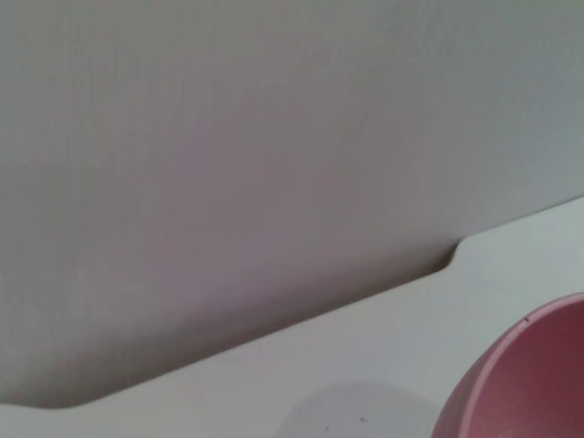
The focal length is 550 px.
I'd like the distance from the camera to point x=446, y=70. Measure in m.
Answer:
Around 0.336 meters.
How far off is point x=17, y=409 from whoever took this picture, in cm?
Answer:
Close to 31.3 centimeters.
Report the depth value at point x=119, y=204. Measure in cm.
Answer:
Point x=119, y=204 sits about 27.2 centimeters away.
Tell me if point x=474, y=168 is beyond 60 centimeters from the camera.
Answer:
No.
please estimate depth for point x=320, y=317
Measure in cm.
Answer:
It's 40.7 centimeters away.
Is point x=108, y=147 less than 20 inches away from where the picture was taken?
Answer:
Yes.
